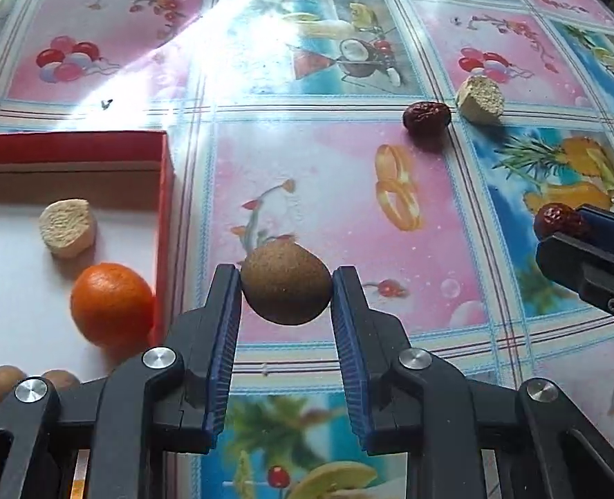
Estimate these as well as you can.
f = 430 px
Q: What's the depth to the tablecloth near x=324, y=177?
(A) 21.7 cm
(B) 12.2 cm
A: A
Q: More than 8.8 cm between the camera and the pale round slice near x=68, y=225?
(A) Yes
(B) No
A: A
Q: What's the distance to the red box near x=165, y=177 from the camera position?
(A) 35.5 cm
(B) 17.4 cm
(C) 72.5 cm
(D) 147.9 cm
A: B
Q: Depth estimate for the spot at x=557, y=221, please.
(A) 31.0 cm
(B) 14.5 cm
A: B
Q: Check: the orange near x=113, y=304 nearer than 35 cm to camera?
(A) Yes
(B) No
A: A
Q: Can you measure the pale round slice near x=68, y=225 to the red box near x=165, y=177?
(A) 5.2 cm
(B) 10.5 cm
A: A
